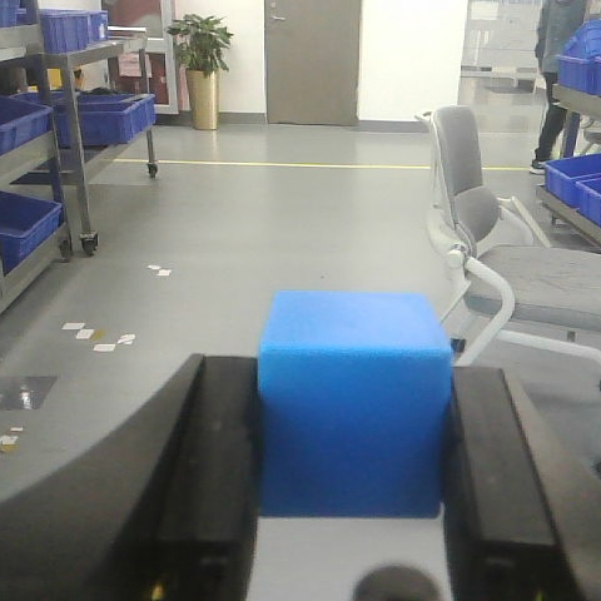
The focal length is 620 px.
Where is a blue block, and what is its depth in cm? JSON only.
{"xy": [356, 363], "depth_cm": 9.8}
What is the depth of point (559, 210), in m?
2.96
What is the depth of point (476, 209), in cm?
171.1
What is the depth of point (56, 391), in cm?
182.2
